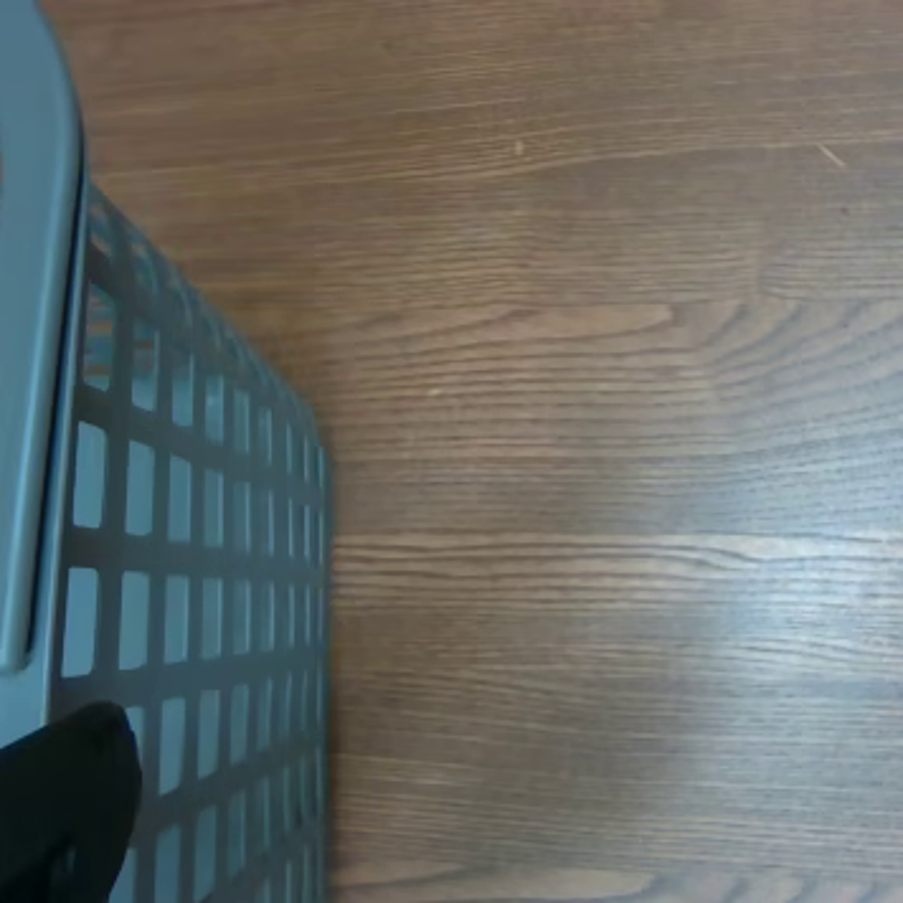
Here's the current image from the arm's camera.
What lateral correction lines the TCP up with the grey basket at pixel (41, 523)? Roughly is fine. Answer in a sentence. Taken left-right from the claw, the grey basket is located 10 cm to the left.
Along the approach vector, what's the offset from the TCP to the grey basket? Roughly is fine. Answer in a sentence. To be level with the grey basket, the gripper must still advance 7 cm.
